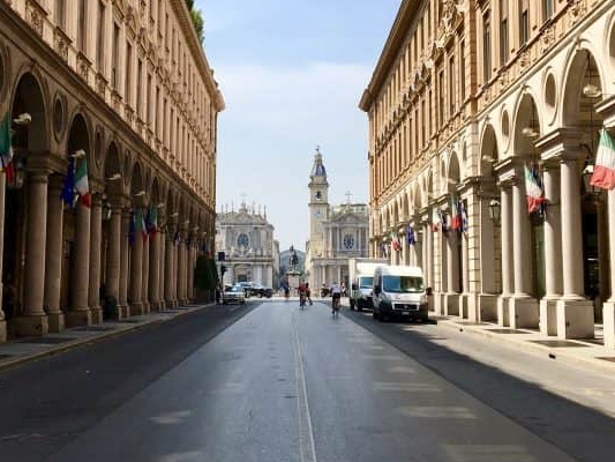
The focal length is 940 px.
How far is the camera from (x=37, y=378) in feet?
57.0

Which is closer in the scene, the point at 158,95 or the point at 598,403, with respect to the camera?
the point at 598,403

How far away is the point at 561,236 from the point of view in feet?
92.1

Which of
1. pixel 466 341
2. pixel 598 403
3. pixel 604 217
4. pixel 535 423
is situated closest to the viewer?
pixel 535 423

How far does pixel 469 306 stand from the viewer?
39.7 m

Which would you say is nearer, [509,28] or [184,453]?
[184,453]

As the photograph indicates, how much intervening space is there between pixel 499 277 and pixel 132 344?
57.7 feet

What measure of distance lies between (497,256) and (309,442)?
99.1ft

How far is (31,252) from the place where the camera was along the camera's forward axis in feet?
91.1

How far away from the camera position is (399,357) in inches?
862

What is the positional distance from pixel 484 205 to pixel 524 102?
722 cm

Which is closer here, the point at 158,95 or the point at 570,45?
the point at 570,45

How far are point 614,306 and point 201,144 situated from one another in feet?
191

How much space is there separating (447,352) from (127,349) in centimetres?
817

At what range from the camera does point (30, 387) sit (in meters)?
15.9

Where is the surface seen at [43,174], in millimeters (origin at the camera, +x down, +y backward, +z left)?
(-1662, -27606, 7829)

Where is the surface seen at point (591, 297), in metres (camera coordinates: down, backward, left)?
(2.63, -38.30, -11.41)

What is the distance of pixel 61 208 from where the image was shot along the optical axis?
30496mm

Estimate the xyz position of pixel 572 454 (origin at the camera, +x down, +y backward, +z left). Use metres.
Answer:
(2.31, -10.02, -2.76)

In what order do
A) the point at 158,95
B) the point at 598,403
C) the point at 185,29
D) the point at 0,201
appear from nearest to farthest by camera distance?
the point at 598,403
the point at 0,201
the point at 158,95
the point at 185,29

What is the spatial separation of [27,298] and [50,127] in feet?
16.8

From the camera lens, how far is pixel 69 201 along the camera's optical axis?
29005 millimetres

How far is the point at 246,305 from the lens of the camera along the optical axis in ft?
246
